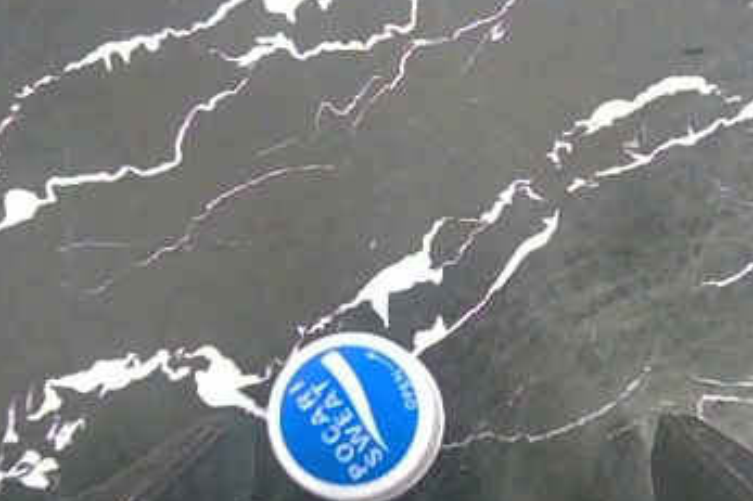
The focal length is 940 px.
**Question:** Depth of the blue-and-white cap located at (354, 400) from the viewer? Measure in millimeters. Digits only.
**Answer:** 164

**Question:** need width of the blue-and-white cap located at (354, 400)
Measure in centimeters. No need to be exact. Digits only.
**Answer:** 3

